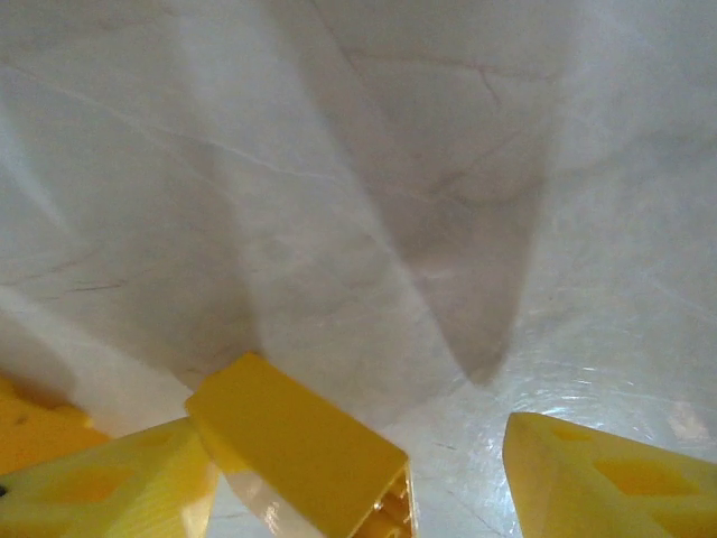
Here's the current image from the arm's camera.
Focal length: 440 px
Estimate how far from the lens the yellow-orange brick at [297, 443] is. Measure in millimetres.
74 mm.

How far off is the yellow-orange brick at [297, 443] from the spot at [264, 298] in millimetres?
25 mm.

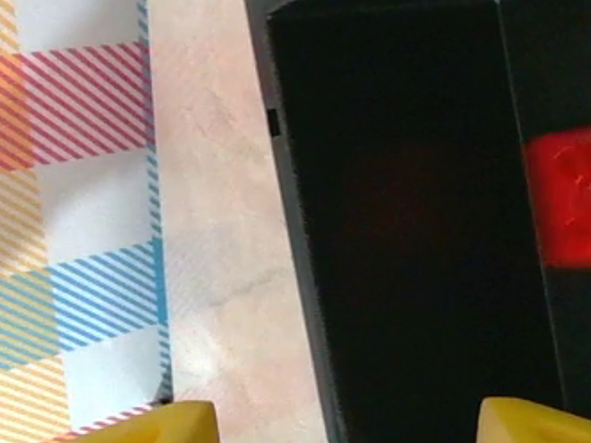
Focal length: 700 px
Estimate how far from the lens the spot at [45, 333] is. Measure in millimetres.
605 mm.

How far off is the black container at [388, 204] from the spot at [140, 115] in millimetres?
416 mm.

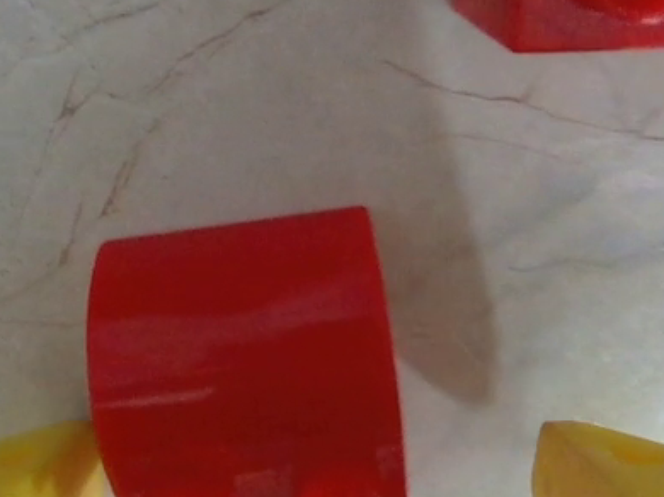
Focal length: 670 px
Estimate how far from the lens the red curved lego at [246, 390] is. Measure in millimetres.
67 mm.

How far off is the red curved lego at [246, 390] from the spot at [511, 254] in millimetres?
37 mm.

